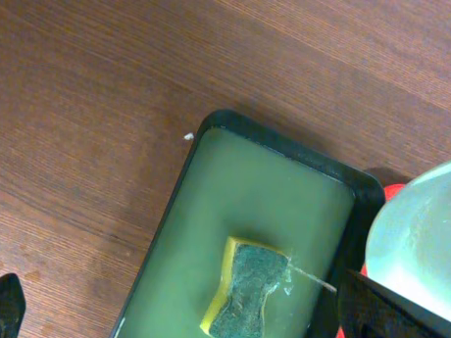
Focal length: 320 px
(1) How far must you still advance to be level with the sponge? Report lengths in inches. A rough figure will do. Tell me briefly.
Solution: Something like 6 inches.
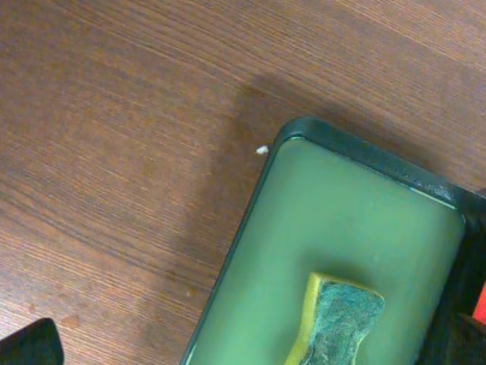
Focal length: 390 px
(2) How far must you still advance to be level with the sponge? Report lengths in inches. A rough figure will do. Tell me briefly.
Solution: Something like 6 inches.
